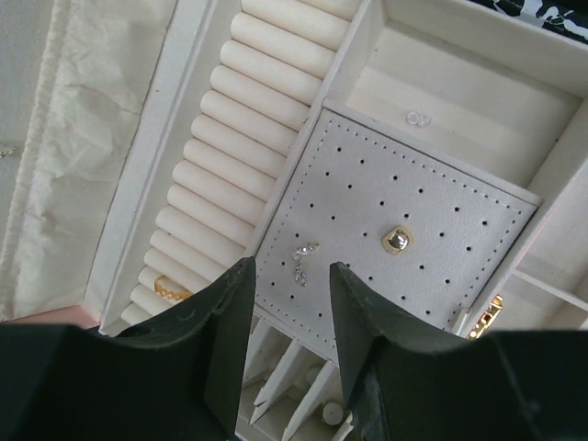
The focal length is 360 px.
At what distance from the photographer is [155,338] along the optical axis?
0.220 feet

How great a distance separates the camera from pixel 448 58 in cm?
17.0

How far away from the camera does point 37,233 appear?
0.17m

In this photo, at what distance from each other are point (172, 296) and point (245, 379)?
0.06 m

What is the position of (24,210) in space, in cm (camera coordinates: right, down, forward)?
(-12.4, -0.6, 16.2)

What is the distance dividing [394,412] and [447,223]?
10.5cm

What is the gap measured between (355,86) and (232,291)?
131mm

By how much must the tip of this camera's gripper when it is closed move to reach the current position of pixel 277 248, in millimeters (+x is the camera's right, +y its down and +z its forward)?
(-7, -7, 28)

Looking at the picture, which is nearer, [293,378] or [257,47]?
[257,47]

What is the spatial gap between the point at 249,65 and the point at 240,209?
0.236 ft

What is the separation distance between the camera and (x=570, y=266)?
19.2cm

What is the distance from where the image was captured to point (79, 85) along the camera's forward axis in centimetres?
15.1

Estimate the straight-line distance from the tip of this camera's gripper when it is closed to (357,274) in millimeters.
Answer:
34

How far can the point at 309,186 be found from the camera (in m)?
0.17

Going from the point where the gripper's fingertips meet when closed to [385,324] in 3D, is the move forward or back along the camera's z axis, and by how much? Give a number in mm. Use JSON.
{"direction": "back", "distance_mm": 66}

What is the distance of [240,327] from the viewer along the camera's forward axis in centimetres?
11.3

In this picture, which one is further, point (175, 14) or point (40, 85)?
point (175, 14)

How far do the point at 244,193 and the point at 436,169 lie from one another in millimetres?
94

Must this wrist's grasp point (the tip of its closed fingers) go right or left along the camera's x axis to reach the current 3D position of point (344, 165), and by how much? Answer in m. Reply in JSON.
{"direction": "right", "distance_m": 0.024}

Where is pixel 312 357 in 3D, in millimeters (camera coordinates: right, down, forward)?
(10, 79, 211)

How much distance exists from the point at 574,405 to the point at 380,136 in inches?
5.35

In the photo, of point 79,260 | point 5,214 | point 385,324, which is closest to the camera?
point 385,324

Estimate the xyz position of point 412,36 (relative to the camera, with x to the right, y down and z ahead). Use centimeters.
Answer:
(5.8, -9.2, 17.4)

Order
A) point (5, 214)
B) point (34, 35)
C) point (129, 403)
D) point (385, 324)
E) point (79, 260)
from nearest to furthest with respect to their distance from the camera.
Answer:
point (129, 403) → point (385, 324) → point (34, 35) → point (5, 214) → point (79, 260)

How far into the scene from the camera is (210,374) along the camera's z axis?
7.5cm

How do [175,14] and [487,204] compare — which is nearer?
[487,204]

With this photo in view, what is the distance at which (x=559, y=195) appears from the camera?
12.7 cm
